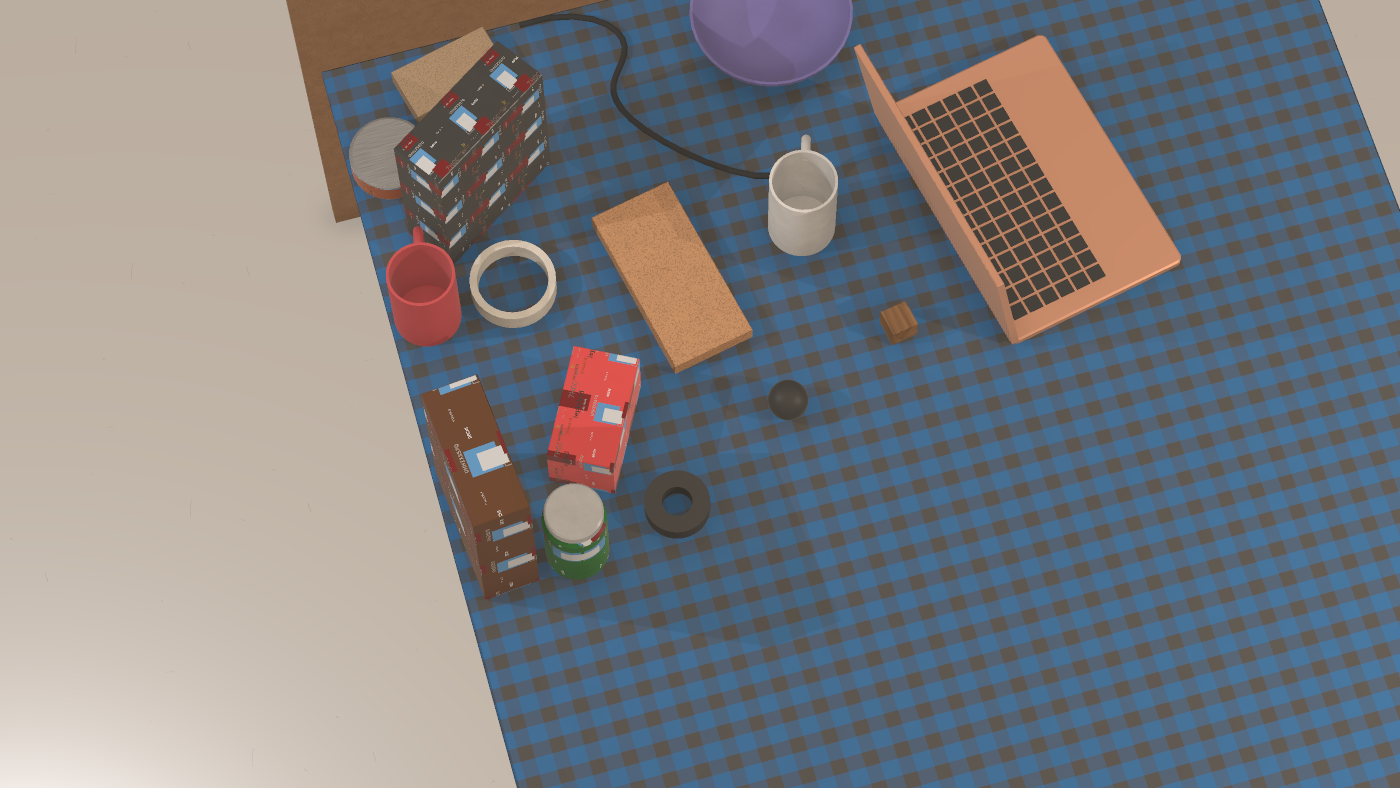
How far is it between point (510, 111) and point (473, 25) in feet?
2.588

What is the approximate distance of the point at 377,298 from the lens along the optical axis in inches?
201.14

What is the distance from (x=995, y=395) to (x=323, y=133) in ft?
3.888

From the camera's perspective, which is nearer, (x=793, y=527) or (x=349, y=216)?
(x=793, y=527)

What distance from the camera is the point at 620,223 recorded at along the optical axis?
4.134 m

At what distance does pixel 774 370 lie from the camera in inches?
161.15

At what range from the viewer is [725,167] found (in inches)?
164.34

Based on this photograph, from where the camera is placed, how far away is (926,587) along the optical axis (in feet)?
13.130

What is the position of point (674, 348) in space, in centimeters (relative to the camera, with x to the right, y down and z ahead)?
(-2.7, -4.8, 408.0)

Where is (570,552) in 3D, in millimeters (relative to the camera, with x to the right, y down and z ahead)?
(-131, 160, 3924)

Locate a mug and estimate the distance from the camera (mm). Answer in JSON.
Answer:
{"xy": [423, 292], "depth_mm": 4124}

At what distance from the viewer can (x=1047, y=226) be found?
13.582 ft

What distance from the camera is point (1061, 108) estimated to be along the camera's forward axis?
4193 mm

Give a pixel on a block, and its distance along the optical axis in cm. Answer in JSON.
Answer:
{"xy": [898, 322], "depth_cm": 408.1}

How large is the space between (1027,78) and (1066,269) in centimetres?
22.9

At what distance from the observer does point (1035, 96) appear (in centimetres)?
419.8

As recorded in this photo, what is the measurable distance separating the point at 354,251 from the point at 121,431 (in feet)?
1.279
